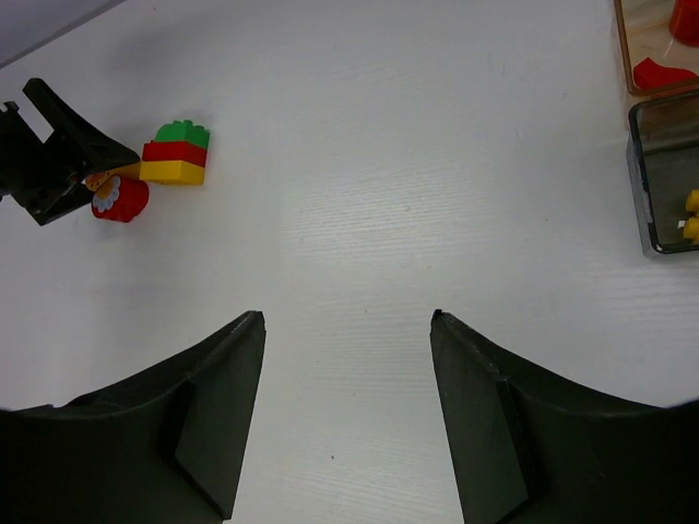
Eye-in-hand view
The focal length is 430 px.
As the picture shows it, must the green brick at pixel (176, 131) be moved right or left so that it lines up with the unmoving gripper?
A. left B. right
Answer:
B. right
Determine whether the gripper fingers lie to the left or right of the lego at pixel (166, 171) in image coordinates.
A. left B. right
Answer:
B. right
